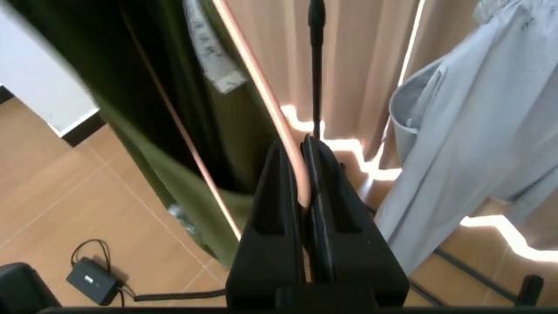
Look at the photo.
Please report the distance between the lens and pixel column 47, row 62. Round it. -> The camera is 51 in from pixel column 47, row 62.
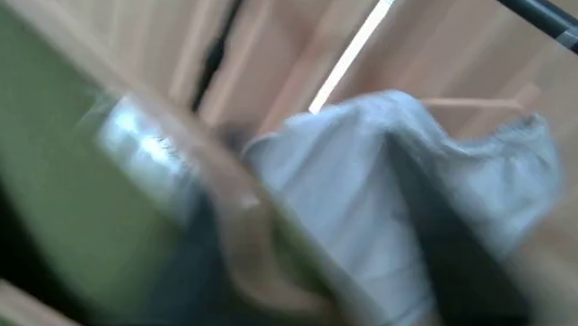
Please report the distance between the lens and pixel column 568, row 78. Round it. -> The camera is 19 in from pixel column 568, row 78.
